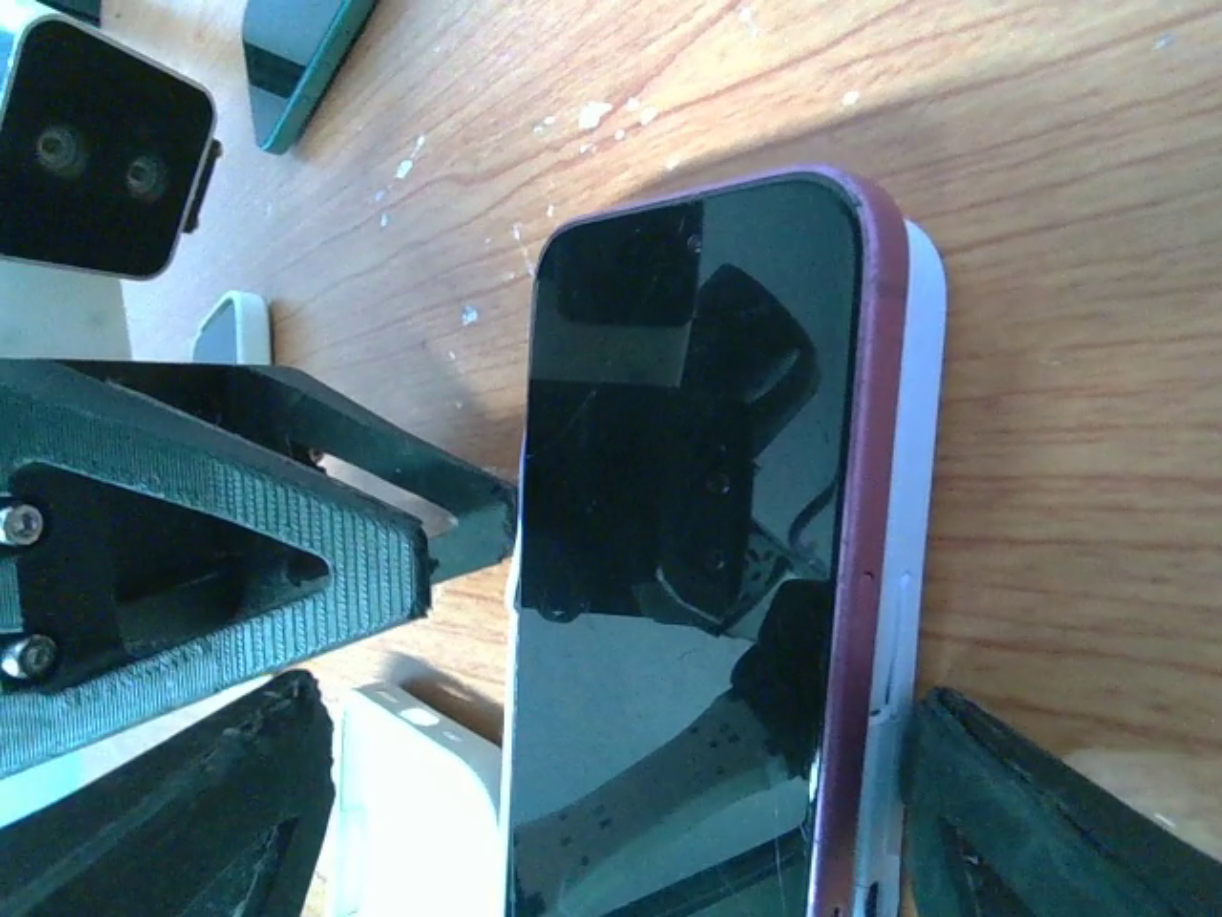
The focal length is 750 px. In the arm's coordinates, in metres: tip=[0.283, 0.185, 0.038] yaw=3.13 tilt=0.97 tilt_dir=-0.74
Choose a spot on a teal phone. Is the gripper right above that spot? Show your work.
Teal phone: pixel (298, 42)
Going straight down, the gripper lands at: (678, 696)
Gap right in the image ≈ -0.171 m
Gap up in the image ≈ 0.186 m
Image right, in the arm's axes = (cos(yaw), sin(yaw)) = (cos(3.13), sin(3.13)) = (-1.000, 0.012)
Image up, in the arm's axes = (-sin(yaw), cos(yaw)) = (-0.012, -1.000)
Move = gap right · image right + gap up · image up = -0.171 · (-1.000, 0.012) + 0.186 · (-0.012, -1.000) = (0.169, -0.188) m
Target = tip + move = (0.283, 0.185) + (0.169, -0.188) = (0.452, -0.003) m
Distance to move = √(0.169² + (-0.188)²) = 0.253 m
Lined up (within 0.02 m)? 0.253 ≥ 0.02, so no
